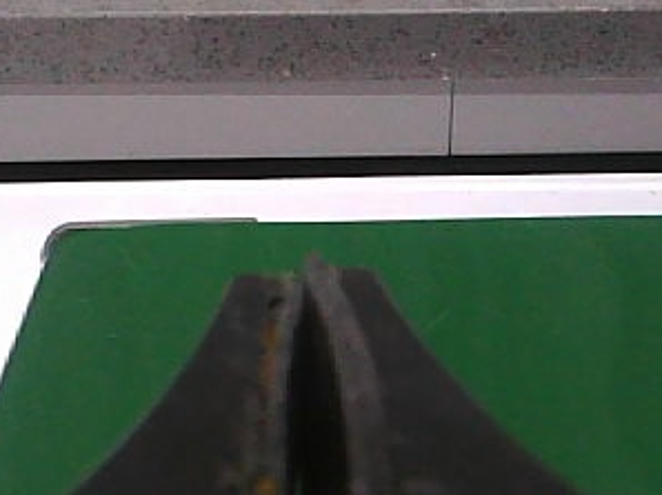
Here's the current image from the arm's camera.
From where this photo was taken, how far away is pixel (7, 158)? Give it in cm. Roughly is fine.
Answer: 61 centimeters
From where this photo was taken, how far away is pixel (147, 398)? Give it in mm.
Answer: 328 millimeters
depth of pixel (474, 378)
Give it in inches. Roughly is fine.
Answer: 13 inches
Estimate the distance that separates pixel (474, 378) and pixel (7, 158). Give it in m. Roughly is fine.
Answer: 0.36 meters
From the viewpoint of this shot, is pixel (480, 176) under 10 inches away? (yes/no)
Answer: No
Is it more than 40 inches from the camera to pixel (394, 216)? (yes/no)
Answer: No
